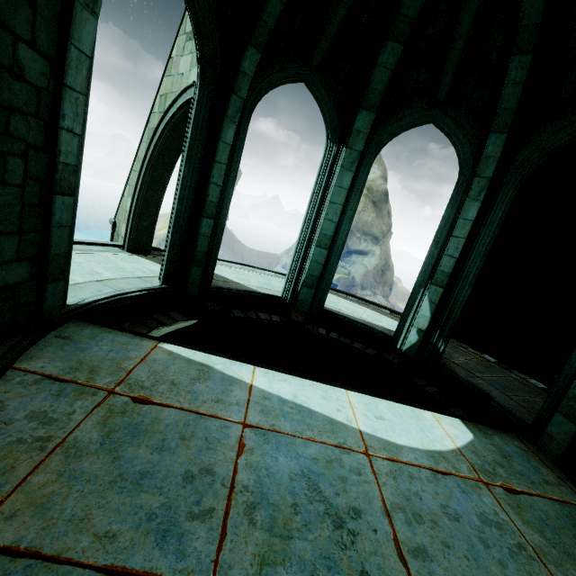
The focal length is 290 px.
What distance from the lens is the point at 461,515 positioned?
317 centimetres

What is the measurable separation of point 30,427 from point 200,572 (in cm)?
203

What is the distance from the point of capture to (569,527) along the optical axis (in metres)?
3.45

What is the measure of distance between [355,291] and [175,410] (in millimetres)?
44462

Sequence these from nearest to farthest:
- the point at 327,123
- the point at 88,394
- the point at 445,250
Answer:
the point at 88,394 < the point at 445,250 < the point at 327,123

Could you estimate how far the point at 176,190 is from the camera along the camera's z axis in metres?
6.77

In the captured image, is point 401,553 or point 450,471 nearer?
point 401,553

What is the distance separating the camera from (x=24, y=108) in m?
2.98

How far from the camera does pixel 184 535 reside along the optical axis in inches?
87.9

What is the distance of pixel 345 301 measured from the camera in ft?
36.6

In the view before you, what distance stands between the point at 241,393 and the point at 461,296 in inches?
228

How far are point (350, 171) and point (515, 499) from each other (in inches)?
276

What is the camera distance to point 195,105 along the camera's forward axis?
5.96m

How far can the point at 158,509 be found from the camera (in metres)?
2.35

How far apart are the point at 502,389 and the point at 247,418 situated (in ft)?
22.1

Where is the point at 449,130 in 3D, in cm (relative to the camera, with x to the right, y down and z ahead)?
(391, -380, 698)

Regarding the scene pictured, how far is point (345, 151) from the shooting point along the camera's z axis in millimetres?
7340

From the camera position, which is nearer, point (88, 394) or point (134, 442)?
point (134, 442)

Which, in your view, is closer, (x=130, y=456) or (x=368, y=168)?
(x=130, y=456)

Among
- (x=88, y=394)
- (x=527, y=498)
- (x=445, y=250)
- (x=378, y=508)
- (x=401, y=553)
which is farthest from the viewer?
(x=445, y=250)

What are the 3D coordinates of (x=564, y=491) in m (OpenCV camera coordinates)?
(3.92, 2.88, 4.07)

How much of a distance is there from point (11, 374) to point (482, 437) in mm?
6711

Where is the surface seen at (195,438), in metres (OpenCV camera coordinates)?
(-1.00, 1.63, 3.12)
